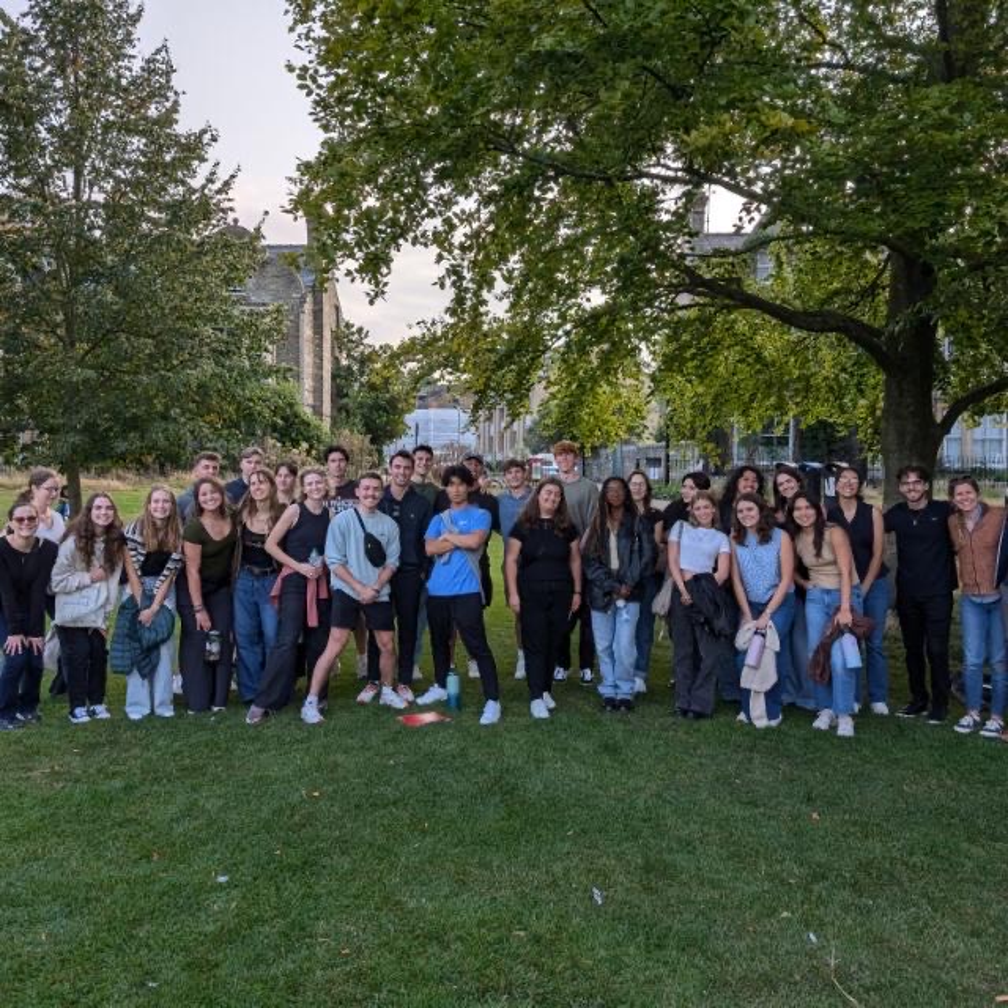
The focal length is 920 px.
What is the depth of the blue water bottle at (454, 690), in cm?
759.4
